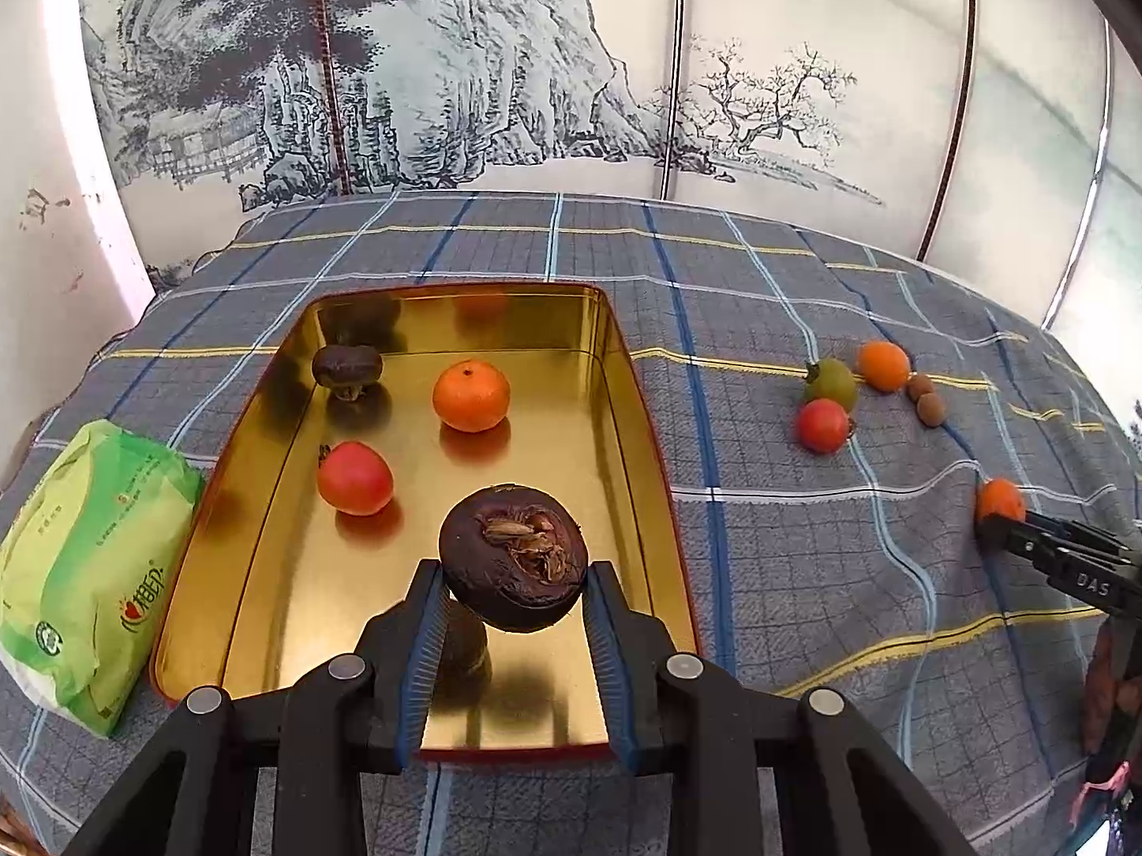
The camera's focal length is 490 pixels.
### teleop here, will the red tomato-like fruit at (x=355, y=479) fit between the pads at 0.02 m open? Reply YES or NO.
NO.

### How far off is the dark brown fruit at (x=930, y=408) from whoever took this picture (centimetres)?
Roughly 25.2 cm from the viewpoint.

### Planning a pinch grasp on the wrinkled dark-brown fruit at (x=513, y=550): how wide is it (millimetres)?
Something like 37 mm.

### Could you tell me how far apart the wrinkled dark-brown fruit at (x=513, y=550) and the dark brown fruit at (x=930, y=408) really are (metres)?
Roughly 0.332 m.

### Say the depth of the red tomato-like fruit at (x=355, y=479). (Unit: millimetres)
That's 200 mm.

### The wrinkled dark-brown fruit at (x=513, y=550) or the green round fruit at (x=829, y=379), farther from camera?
Looks like the green round fruit.

